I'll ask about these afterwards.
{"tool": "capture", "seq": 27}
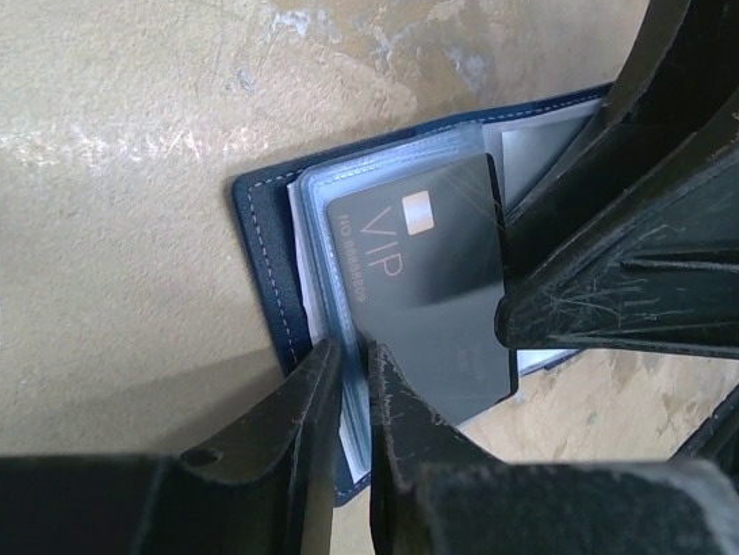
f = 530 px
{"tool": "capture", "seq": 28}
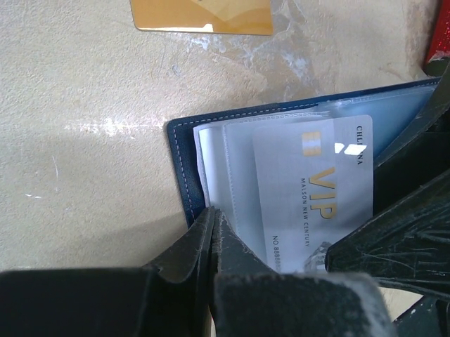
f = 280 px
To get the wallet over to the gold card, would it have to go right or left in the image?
left

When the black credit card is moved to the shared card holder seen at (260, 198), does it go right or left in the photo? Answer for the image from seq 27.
left

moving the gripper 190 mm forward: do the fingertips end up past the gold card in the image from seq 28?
yes

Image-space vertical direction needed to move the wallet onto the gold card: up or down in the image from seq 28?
up

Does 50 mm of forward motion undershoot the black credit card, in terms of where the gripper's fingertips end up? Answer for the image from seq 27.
no

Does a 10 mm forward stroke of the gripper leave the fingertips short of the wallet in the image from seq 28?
yes

